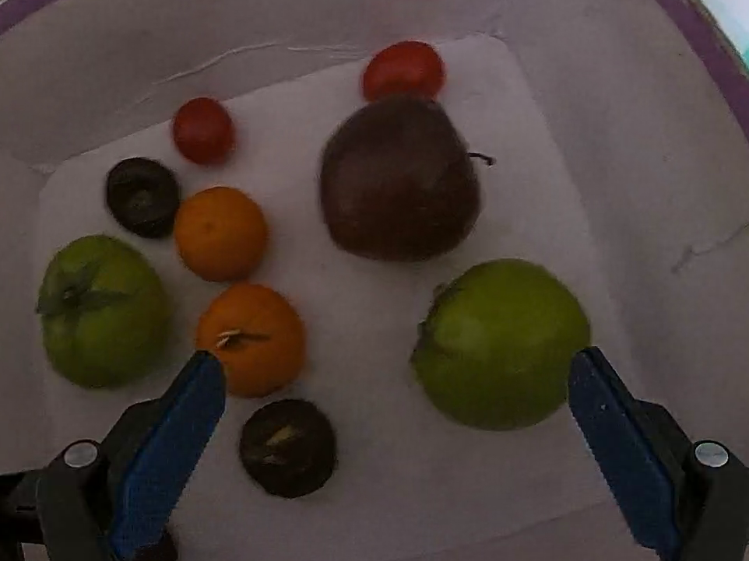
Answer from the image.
Q: If the green tomato seen at (103, 308) were mistakenly moved to exactly where the small dark round fruit seen at (285, 438) is, would it shift to the right or left?
A: Right
Q: To crop this photo so the green tomato seen at (103, 308) is cut out but the small dark round fruit seen at (285, 438) stays in, which side should be trimmed: left or right?
A: Left
